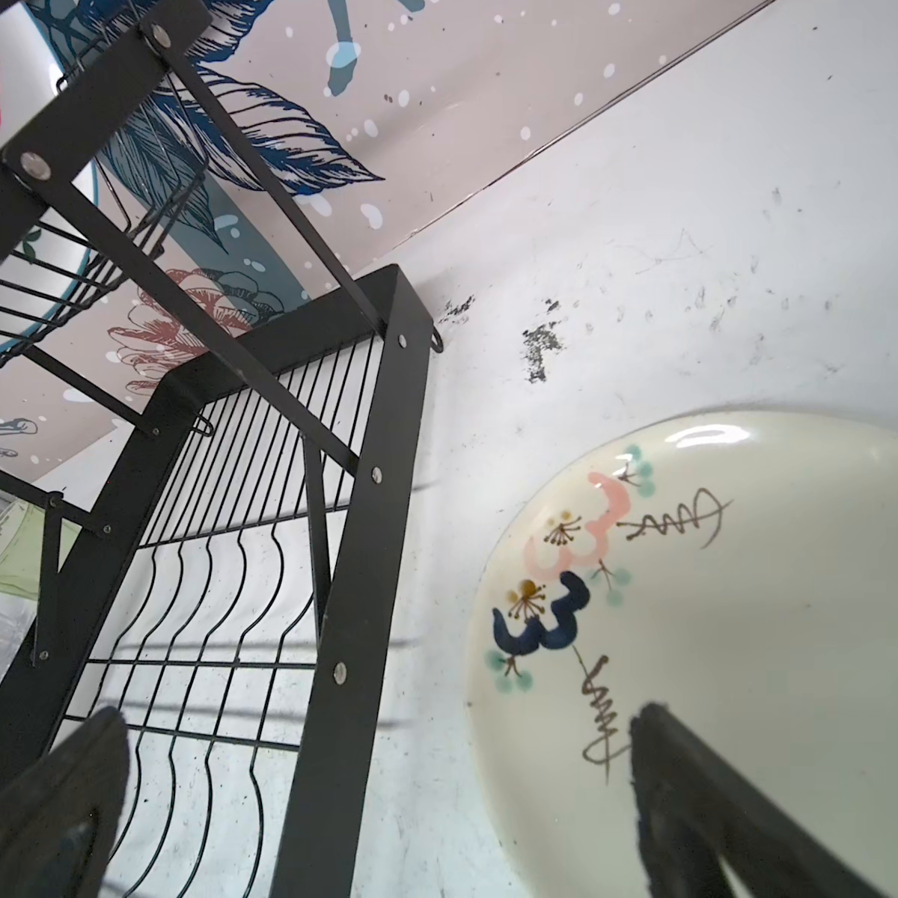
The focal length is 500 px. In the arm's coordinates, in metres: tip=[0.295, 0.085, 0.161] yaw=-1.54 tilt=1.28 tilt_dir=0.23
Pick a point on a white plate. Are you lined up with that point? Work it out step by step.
White plate: pixel (832, 607)
Going straight down, the gripper lands at: (596, 827)
Offset right in the image ~ 0.097 m
Offset up in the image ~ 0.051 m
Image right, in the arm's axes = (cos(yaw), sin(yaw)) = (cos(-1.54), sin(-1.54)) = (0.031, -1.000)
Image up, in the arm's axes = (-sin(yaw), cos(yaw)) = (1.000, 0.031)
Move = offset right * image right + offset up * image up = 0.097 * (0.031, -1.000) + 0.051 * (1.000, 0.031) = (0.054, -0.095) m
New position = tip + move = (0.295, 0.085) + (0.054, -0.095) = (0.349, -0.010) m
Length of the move = sqrt(0.054**2 + (-0.095)**2) = 0.109 m
Lined up (within 0.02 m)? 0.109 >= 0.02, so no
